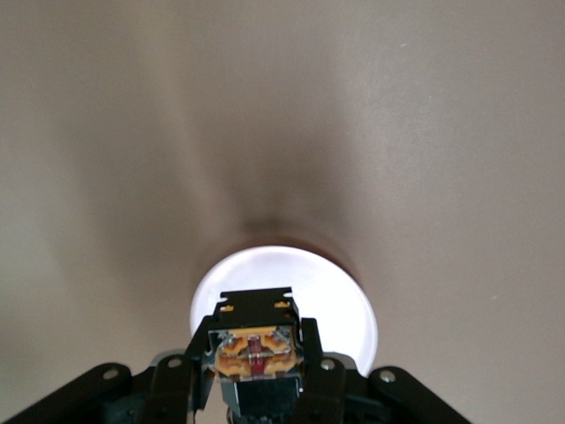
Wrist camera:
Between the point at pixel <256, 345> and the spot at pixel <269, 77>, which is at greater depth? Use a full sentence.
Seen from the camera, of the point at pixel <256, 345> and the spot at pixel <269, 77> the further one is the spot at pixel <269, 77>.

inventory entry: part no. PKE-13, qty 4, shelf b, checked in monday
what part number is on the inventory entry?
PKE-13

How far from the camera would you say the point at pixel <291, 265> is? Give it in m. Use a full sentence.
The depth of the point at pixel <291, 265> is 0.327 m.

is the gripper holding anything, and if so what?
a small clear and amber part

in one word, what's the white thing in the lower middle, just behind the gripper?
disc

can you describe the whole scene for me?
a black gripper reaches in from the bottom of the picture with a small see-through part with amber and red bits between its fingers. behind it there's a bright white round object against a plain beige-grey surface. soft shadows spread across the surface above it.

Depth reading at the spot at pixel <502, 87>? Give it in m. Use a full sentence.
The z-distance from the camera to the spot at pixel <502, 87> is 0.272 m.

